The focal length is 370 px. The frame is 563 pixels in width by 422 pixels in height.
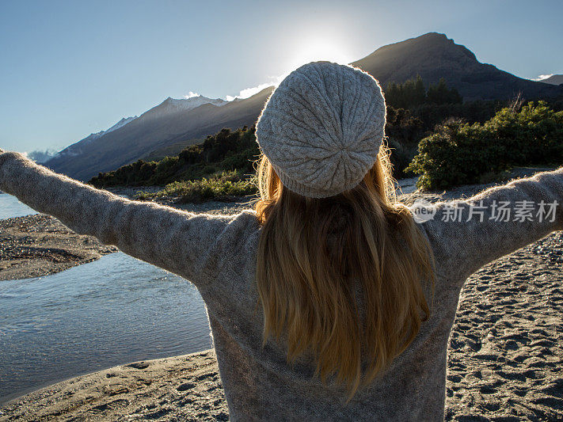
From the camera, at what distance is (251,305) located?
3.29 ft

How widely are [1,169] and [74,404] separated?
2.24m

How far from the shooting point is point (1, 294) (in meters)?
5.43

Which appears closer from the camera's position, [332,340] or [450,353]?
[332,340]

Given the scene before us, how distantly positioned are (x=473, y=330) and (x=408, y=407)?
2466 mm

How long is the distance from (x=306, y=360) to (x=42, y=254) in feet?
27.6

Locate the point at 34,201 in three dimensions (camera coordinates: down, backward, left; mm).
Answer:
(-30, -1115, 763)

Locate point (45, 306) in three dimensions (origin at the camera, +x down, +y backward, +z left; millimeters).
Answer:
(1284, -4894, 3195)

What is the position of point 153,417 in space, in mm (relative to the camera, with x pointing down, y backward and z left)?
(1340, -2367, 834)

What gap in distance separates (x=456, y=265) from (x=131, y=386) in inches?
108

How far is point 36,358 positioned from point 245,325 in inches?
140

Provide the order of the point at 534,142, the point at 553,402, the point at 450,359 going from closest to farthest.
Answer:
the point at 553,402
the point at 450,359
the point at 534,142

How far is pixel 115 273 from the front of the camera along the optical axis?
6310 mm

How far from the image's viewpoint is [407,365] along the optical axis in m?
1.13

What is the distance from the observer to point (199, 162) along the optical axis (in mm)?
25910

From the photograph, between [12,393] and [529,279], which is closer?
[12,393]

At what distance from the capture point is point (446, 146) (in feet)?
32.6

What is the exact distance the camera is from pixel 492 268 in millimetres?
4771

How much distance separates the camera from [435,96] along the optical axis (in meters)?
41.3

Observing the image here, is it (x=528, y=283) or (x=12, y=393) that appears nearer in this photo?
(x=12, y=393)

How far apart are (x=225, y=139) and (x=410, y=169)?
16.5 m

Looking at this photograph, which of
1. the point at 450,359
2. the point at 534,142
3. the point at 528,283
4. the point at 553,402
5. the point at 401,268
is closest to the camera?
the point at 401,268

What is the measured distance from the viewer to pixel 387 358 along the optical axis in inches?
40.9
